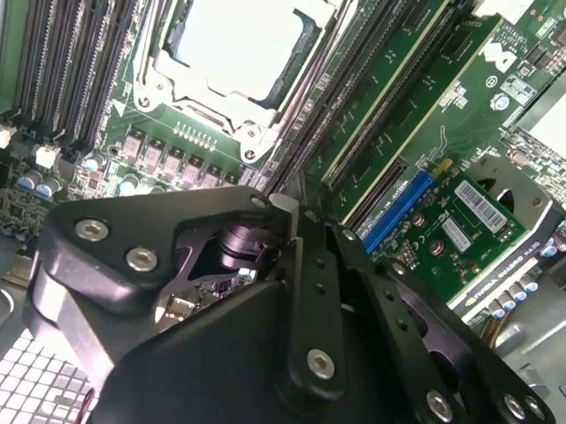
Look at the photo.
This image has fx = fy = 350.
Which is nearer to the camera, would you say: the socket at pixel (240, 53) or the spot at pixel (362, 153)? The socket at pixel (240, 53).
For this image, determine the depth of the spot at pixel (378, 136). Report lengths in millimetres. 168 millimetres.
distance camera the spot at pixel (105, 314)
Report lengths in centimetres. 6.9 centimetres.
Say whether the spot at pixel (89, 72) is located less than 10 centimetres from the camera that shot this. No.
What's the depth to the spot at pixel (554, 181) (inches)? 7.5 inches.
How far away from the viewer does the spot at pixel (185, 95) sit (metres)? 0.161 metres.
